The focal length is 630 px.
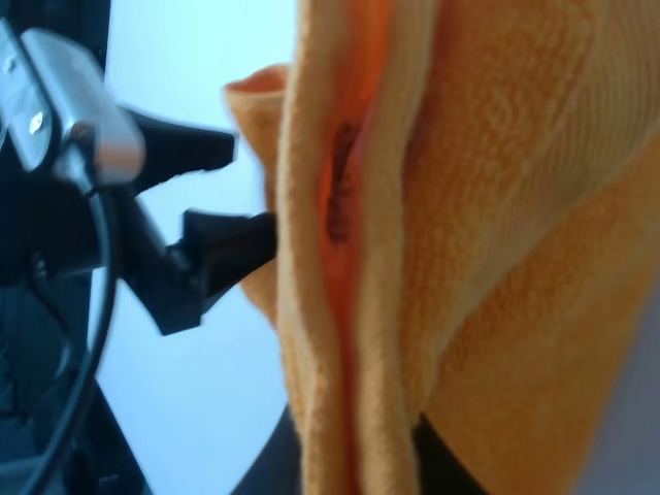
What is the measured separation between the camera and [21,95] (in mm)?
234

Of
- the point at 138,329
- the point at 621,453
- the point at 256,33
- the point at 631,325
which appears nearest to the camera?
the point at 621,453

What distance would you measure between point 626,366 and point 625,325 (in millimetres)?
13

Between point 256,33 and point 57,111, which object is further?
point 256,33

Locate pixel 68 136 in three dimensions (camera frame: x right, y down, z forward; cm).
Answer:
(-8.4, -3.6, 20.2)

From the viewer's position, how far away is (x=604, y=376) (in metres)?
0.182

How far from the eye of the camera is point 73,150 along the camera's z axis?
0.203 m

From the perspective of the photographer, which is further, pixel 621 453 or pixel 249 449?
pixel 249 449

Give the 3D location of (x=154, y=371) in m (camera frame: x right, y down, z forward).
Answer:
(-0.157, 0.107, 0.556)

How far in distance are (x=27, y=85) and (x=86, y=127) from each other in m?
0.049

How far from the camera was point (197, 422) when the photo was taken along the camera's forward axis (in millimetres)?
480

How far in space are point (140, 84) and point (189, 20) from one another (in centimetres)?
11.0

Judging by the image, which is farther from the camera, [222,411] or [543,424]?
[222,411]

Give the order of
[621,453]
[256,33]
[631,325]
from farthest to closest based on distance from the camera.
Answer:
[256,33], [631,325], [621,453]

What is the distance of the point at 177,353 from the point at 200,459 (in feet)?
0.273

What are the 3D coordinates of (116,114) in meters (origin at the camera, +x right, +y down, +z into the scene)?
(-0.073, -0.046, 0.215)

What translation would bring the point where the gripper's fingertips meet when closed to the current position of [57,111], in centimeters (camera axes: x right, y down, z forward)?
(-9.4, -7.6, 9.0)

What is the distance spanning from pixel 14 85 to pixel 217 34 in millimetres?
177

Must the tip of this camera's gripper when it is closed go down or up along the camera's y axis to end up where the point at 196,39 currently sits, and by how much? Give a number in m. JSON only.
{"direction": "up", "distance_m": 0.169}

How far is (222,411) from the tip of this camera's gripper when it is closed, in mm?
340

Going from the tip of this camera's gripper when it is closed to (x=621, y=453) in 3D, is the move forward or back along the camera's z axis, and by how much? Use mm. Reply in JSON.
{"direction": "back", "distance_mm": 27}

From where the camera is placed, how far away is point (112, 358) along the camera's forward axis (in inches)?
26.10

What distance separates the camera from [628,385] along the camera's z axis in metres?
0.182

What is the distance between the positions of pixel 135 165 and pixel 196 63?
23.5 cm

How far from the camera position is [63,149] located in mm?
206

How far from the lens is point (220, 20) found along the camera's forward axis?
389 millimetres

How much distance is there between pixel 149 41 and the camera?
490mm
